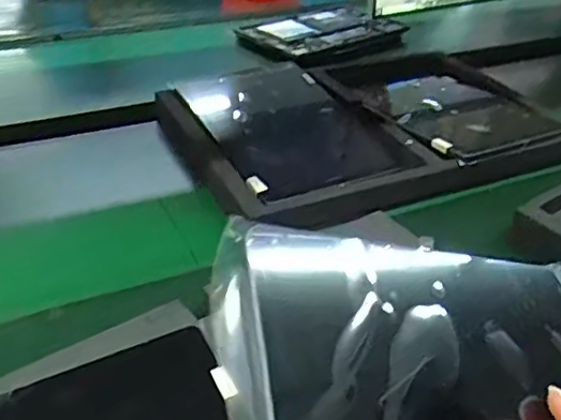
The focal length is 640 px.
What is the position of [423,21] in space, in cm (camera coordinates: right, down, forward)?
(38.8, -51.3, 173.2)

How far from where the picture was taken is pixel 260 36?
1.09 m

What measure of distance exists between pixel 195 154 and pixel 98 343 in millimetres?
324

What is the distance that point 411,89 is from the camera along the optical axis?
3.138ft

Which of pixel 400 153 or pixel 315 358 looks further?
pixel 400 153

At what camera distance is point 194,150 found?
714 millimetres

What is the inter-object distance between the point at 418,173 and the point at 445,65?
37.6 centimetres

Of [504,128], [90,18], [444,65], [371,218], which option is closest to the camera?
[371,218]

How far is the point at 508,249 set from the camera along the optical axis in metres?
0.65

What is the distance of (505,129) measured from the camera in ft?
2.74

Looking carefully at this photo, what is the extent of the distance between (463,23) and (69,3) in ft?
5.21

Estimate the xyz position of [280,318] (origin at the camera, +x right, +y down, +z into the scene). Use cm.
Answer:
(0.0, 3.5, 20.8)

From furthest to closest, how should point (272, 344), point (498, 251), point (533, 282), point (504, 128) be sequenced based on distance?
point (504, 128) > point (498, 251) > point (533, 282) > point (272, 344)

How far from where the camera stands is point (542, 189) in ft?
1.95

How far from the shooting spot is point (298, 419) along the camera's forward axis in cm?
19.1

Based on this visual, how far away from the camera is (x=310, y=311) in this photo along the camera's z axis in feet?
0.71

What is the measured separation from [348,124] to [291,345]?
1.949ft

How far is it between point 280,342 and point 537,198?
1.534ft

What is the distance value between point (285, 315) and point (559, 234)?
44.0 cm

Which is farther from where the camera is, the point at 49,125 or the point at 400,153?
the point at 49,125

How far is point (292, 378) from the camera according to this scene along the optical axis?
0.649 ft

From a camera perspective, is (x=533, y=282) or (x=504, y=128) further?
(x=504, y=128)

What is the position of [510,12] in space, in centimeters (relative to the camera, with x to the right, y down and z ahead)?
(80.9, -69.8, 222.4)
